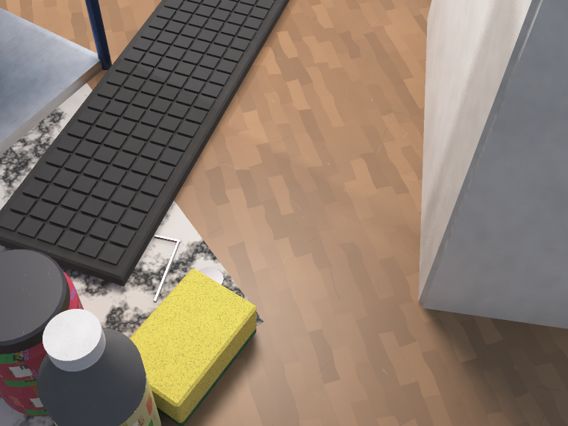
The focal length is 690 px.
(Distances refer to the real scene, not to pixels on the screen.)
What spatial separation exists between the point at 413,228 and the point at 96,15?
36.6 centimetres

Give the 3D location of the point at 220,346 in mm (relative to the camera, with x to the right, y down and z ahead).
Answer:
(-45, 95, 492)

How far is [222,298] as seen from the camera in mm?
515

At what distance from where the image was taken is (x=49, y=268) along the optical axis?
44.0cm

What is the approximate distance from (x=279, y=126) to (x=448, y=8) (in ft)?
0.63

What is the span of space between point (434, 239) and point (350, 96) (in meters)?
0.24

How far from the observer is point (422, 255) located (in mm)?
576

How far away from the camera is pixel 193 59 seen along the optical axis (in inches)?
27.97

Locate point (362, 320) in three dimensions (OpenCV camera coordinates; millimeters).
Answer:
(63, 86, 553)

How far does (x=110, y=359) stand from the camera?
14.83 inches

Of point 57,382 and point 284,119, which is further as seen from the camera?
point 284,119

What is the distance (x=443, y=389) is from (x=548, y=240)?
0.14 m

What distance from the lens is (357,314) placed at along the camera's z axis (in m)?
0.56

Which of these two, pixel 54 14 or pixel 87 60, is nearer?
pixel 87 60

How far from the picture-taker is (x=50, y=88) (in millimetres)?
684

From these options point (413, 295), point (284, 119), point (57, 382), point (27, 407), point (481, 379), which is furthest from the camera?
point (284, 119)

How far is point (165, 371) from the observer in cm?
47.9
